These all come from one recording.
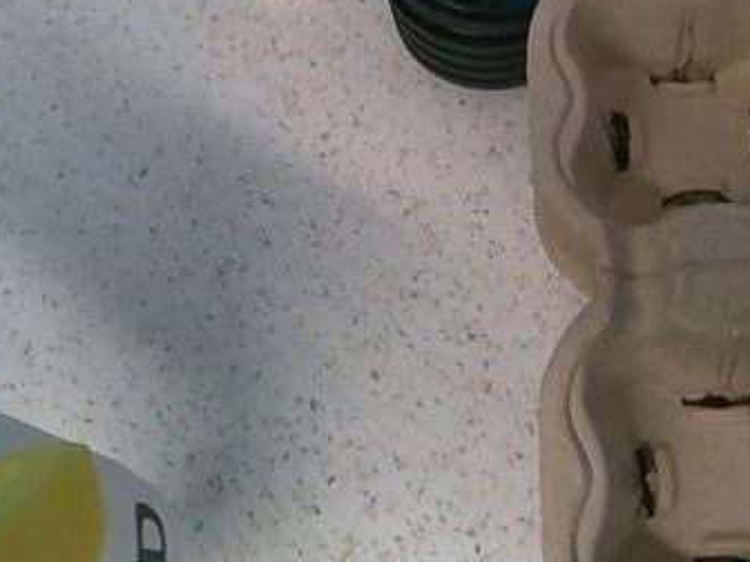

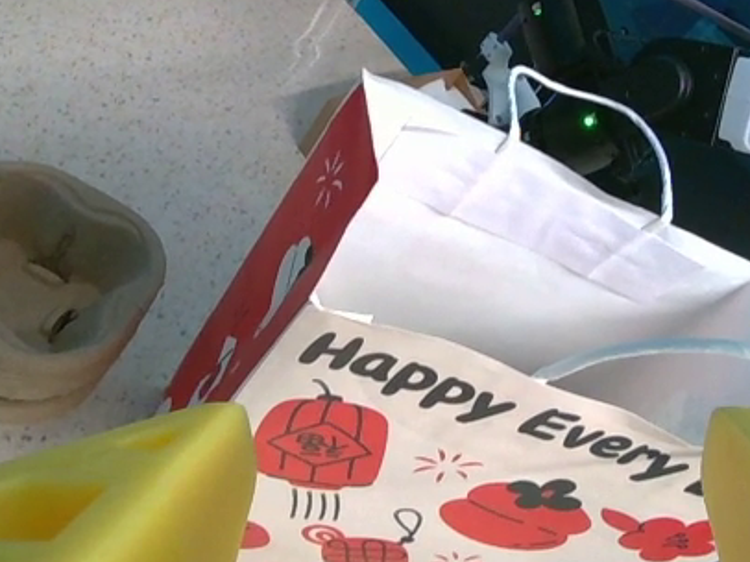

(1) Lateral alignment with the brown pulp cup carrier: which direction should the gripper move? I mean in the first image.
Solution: Right
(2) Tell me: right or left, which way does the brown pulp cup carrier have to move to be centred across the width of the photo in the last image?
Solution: Right
